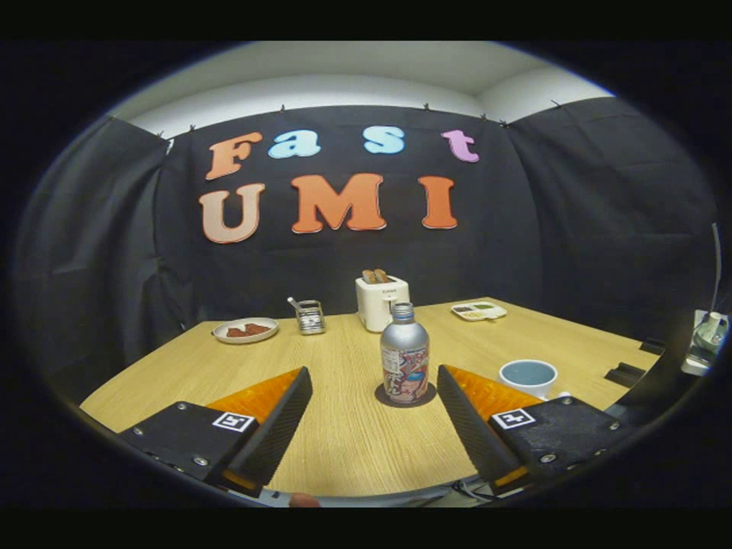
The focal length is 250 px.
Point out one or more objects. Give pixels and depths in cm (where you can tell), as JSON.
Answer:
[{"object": "wooden table", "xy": [345, 443], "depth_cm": 23.6}, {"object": "white cup", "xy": [528, 376]}, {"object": "dark round coaster", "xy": [384, 399], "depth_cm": 32.9}, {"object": "bottle", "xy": [405, 354], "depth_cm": 30.8}, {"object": "small tray", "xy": [478, 310], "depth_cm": 73.4}, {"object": "small metal holder", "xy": [309, 316], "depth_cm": 65.8}]

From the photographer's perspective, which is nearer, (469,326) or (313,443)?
(313,443)

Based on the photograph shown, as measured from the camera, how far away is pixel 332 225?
891 millimetres

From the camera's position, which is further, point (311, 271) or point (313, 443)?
point (311, 271)

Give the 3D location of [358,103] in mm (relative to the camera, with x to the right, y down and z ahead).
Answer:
(-32, -871, 854)

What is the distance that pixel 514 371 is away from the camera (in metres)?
0.264

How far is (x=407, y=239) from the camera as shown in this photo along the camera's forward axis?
91.7cm

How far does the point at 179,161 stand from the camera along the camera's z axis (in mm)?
787

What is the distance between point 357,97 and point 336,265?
88.2 centimetres

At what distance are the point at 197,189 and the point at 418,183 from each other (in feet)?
2.978

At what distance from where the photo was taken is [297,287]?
35.89 inches

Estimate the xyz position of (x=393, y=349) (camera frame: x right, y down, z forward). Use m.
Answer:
(0.036, 0.113, 0.313)

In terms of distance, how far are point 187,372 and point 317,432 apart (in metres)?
0.356

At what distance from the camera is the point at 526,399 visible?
87 millimetres

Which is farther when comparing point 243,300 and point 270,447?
point 243,300

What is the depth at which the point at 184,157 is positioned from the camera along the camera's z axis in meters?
0.789

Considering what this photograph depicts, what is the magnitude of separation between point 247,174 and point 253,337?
710 mm

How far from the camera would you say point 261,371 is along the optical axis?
0.439 meters
